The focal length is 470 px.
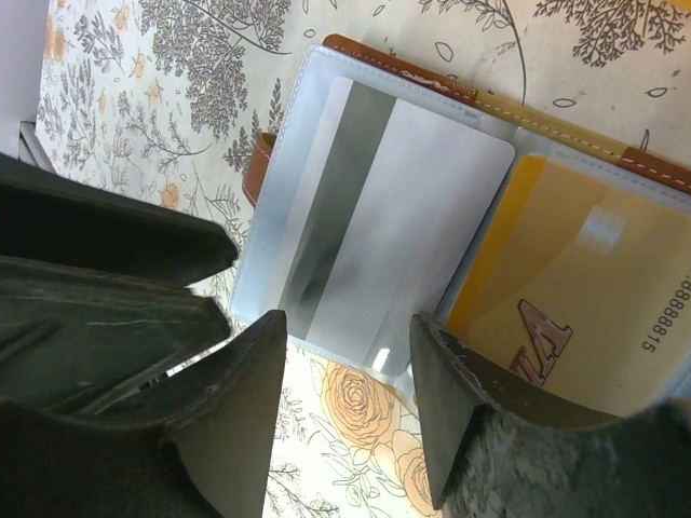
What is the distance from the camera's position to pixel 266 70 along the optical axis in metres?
0.211

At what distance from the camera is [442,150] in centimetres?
12.8

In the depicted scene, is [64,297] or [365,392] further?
[365,392]

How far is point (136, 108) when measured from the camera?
0.306 m

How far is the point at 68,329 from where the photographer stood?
0.324 ft

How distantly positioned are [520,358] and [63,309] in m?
0.110

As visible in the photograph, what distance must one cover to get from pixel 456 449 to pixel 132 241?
98 millimetres

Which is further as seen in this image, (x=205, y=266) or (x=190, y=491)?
(x=205, y=266)

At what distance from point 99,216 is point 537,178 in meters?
0.114

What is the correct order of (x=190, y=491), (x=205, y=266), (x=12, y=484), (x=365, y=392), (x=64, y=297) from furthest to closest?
(x=365, y=392), (x=205, y=266), (x=64, y=297), (x=190, y=491), (x=12, y=484)

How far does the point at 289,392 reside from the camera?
21.2 cm

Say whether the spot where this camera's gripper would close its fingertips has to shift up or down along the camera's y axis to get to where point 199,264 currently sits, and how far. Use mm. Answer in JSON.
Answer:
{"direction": "up", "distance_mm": 18}

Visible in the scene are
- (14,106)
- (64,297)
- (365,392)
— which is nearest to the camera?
(64,297)

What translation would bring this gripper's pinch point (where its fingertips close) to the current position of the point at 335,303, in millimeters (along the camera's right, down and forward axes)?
(-4, -6, 2)

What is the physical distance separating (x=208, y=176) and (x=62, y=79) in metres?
0.265

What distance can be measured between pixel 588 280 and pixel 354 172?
2.68 inches

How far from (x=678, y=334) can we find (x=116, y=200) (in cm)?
14.1

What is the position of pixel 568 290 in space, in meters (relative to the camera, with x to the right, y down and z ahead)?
(0.055, 0.008, 0.115)

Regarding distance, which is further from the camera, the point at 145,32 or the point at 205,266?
the point at 145,32

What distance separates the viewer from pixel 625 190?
0.105 metres

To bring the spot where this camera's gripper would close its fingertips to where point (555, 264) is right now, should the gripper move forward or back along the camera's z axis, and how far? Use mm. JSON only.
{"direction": "back", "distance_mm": 32}

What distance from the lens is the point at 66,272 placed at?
0.098 m

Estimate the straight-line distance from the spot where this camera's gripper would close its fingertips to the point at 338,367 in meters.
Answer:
0.047

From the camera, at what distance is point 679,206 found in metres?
0.100

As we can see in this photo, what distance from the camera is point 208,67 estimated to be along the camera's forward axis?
244 mm

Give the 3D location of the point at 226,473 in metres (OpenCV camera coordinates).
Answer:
(-0.021, 0.037, 0.080)

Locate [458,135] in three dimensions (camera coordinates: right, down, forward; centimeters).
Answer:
(3.0, -3.3, 12.6)
